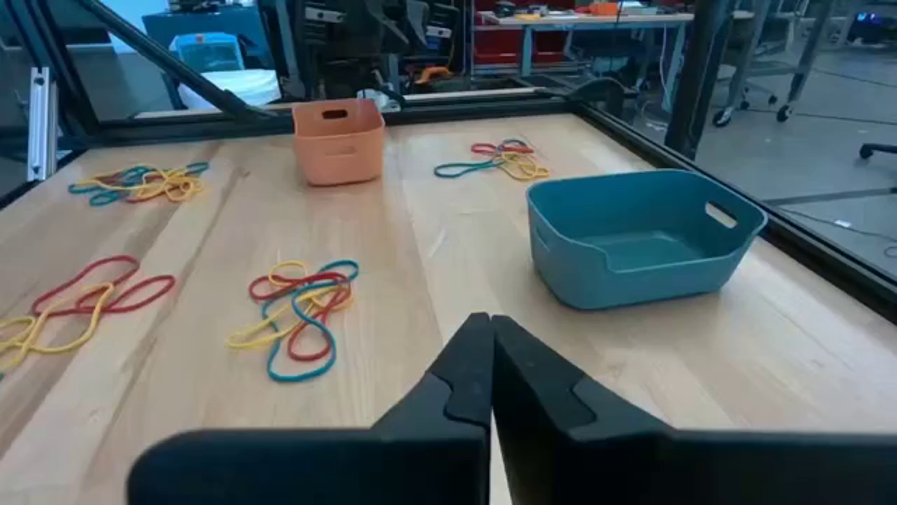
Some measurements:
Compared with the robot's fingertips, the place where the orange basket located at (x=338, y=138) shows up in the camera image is higher.
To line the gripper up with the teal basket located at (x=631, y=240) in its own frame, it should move 0.146 m right and 0.069 m down.
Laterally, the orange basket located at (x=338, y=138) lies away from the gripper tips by 0.128 m left.
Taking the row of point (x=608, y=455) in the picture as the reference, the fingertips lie above it.
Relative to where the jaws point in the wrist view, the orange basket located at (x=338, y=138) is 0.005 m up.
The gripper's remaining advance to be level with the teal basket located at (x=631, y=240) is 0.277 m.
